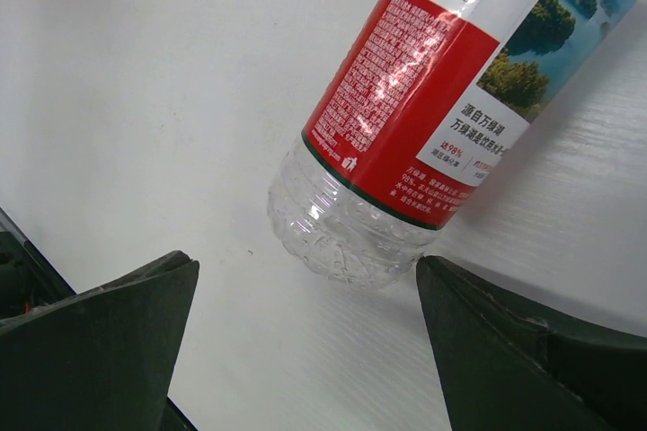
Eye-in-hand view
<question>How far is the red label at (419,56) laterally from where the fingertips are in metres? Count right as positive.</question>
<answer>0.031</answer>
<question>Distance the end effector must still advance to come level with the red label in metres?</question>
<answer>0.016</answer>
